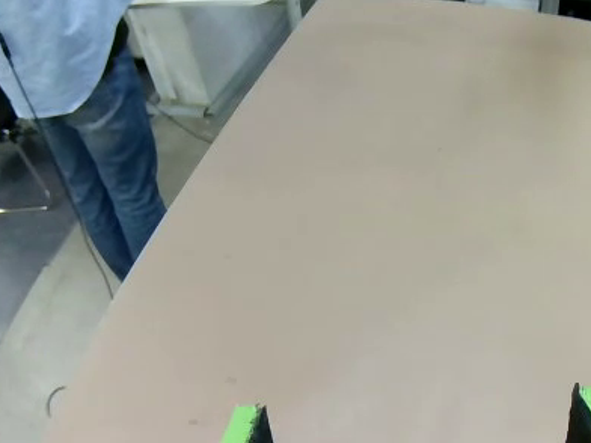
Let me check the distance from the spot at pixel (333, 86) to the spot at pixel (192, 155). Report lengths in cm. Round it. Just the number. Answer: 144
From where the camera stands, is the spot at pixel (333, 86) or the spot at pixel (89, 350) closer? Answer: spot at pixel (89, 350)
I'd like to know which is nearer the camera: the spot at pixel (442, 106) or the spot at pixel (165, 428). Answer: spot at pixel (165, 428)
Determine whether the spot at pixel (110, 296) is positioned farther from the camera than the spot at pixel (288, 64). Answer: yes
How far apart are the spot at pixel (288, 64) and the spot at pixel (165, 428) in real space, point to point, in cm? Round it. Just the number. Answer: 63
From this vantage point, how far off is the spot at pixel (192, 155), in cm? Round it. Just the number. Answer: 221
